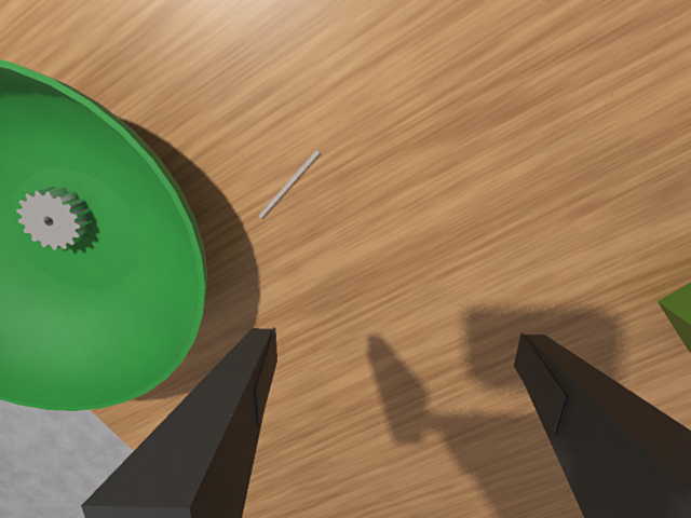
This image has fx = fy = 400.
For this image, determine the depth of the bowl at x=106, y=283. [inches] 10.5 inches or so.
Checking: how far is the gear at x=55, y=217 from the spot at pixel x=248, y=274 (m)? ~0.115 metres
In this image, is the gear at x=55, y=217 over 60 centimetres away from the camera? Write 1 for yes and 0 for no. 0
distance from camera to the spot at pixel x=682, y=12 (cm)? I'd estimate 20.2 centimetres.
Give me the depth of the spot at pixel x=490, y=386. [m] I'd estimate 0.296 metres.
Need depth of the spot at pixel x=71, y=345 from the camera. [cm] Estimated at 26.7 centimetres.
